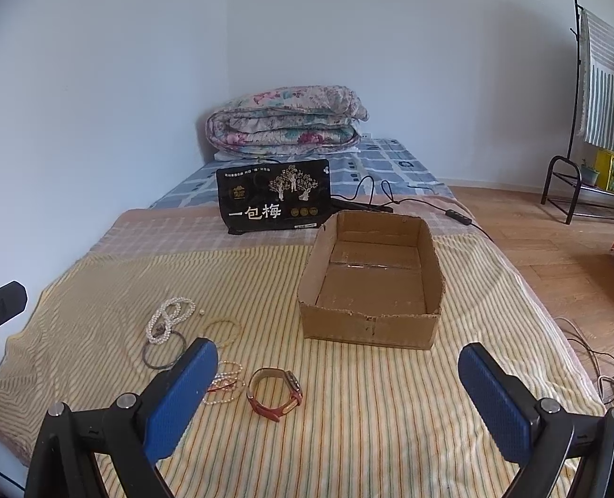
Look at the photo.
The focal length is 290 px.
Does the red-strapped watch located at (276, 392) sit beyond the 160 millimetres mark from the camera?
Yes.
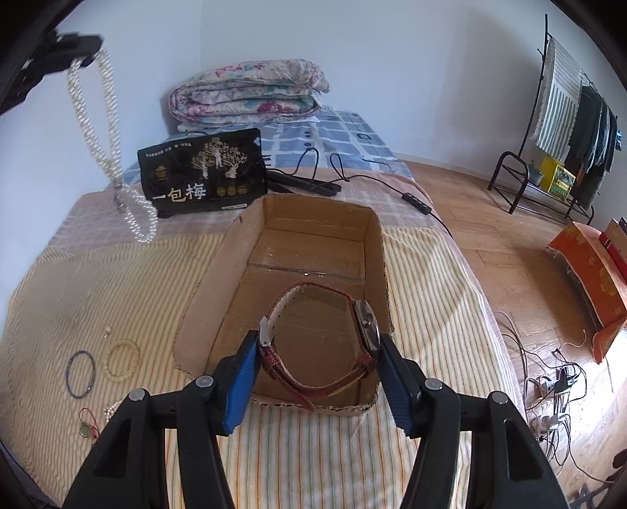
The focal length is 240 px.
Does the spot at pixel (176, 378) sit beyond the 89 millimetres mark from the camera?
Yes.
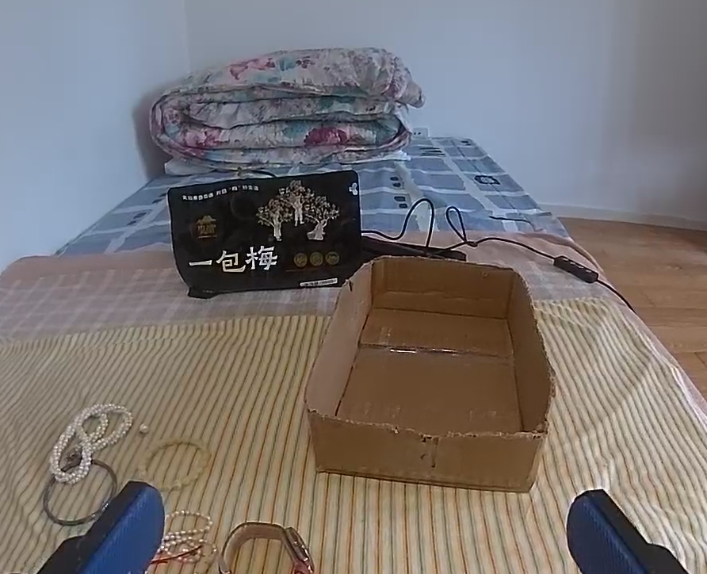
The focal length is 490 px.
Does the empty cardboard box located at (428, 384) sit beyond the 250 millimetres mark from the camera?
Yes.
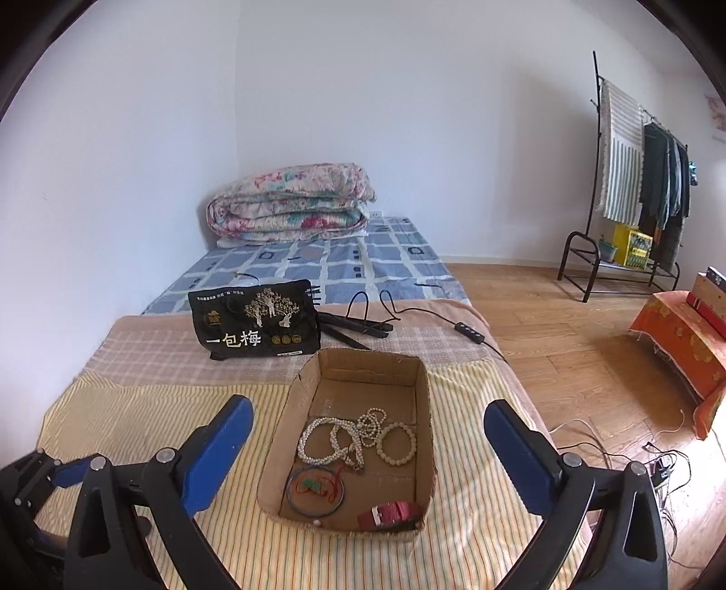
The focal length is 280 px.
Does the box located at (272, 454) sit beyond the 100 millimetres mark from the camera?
Yes.
